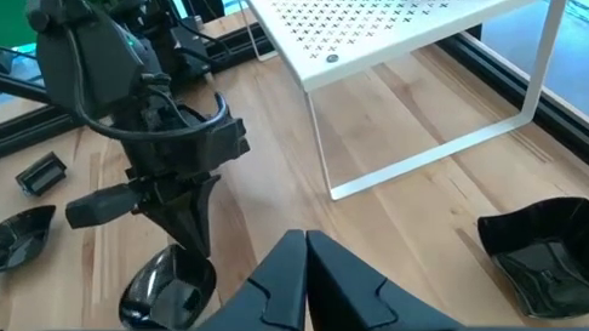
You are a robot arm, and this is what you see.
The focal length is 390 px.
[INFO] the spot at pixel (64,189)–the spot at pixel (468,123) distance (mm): 514
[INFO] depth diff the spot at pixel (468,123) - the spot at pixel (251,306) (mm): 379
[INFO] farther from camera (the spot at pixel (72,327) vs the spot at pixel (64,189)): spot at pixel (64,189)
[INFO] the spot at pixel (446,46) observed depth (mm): 532
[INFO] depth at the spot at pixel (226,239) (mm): 403
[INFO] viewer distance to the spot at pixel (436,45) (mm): 547
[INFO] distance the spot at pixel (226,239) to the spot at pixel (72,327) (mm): 174
